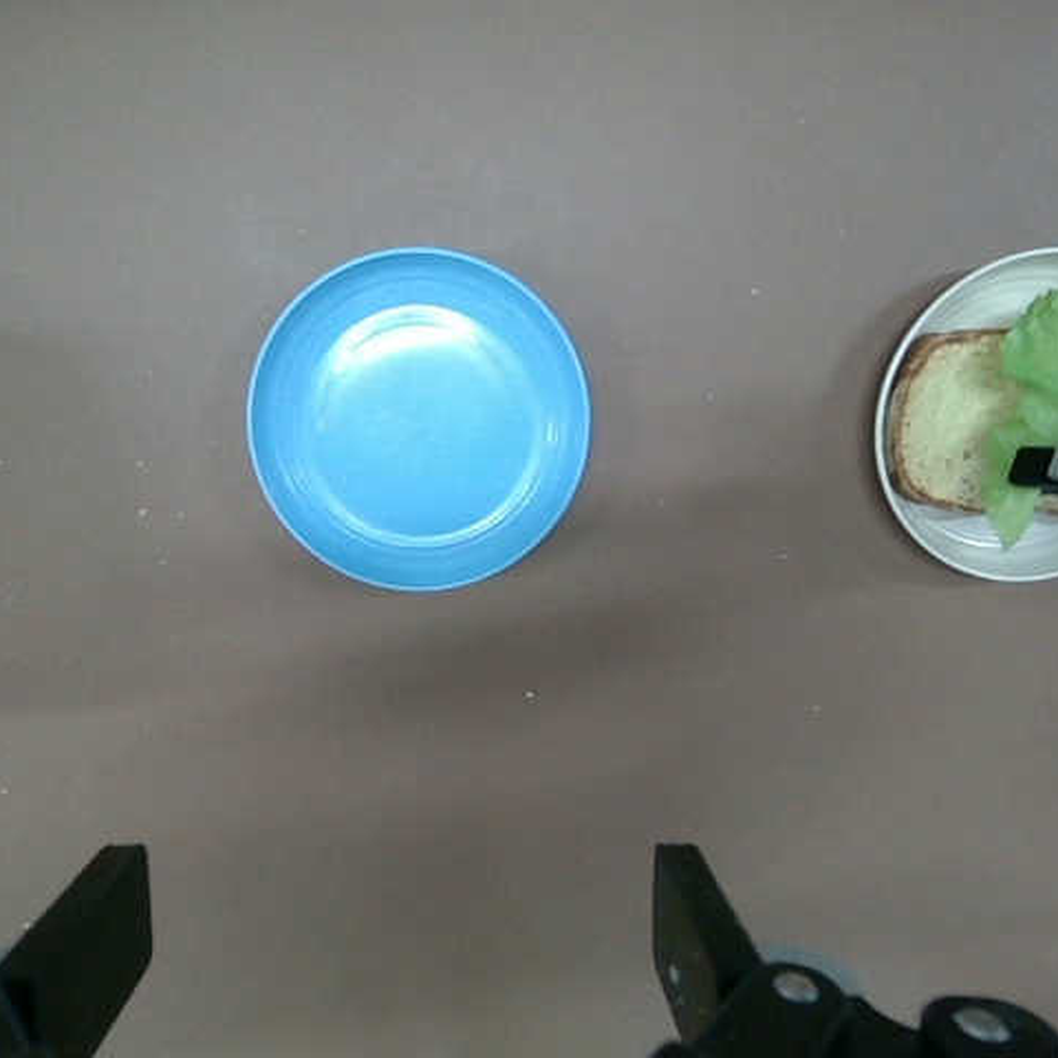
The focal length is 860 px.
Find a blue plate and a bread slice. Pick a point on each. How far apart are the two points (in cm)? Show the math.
Blue plate: at (419, 406), depth ≈ 51.3 cm
Bread slice: at (953, 391), depth ≈ 49.9 cm
Gap across the image ≈ 31.5 cm
Depth gap = 51.3 − 49.9 = 1.4 cm
Total distance = √(gap across the image² + depth gap²) = √(31.5² + 1.4²) = 31.5 cm
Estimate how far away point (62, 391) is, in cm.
51.2
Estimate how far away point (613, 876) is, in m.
0.589
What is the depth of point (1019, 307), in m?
0.511
